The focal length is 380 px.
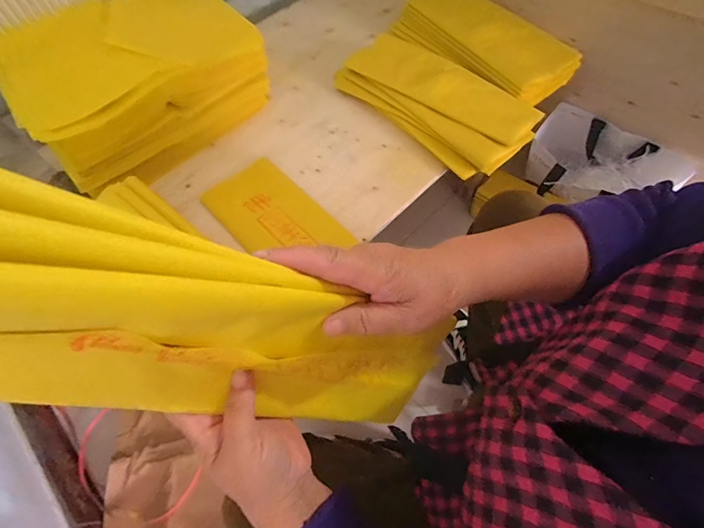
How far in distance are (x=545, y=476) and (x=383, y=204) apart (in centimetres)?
45.7

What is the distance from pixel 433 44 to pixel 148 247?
0.80 metres

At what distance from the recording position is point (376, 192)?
0.63 m

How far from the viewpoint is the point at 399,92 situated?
681mm

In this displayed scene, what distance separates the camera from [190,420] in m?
0.26

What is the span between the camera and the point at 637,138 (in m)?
0.87

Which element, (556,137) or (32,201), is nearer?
(32,201)

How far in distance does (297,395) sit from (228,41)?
1.884 ft

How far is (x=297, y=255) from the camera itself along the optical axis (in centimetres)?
21.0

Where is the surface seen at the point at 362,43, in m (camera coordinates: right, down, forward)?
(0.025, -0.507, 0.873)

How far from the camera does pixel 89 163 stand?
1.847ft

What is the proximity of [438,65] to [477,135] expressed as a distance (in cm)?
19.3

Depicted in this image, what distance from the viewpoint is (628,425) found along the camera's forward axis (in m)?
0.20

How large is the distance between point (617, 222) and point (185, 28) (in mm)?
661

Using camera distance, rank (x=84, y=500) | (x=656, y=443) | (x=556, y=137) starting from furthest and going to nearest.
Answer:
(x=556, y=137), (x=84, y=500), (x=656, y=443)

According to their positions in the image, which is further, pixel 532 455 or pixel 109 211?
pixel 532 455

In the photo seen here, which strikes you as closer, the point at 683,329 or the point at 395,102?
the point at 683,329

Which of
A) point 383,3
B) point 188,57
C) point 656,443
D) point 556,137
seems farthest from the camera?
point 556,137

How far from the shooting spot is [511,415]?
25.0 cm

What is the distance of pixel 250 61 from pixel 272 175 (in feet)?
0.64

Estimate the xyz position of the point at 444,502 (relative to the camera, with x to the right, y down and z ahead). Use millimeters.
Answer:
(92, 236, 376)

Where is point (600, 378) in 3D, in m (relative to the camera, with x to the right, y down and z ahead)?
(0.152, 0.070, 0.232)

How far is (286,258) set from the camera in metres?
0.21
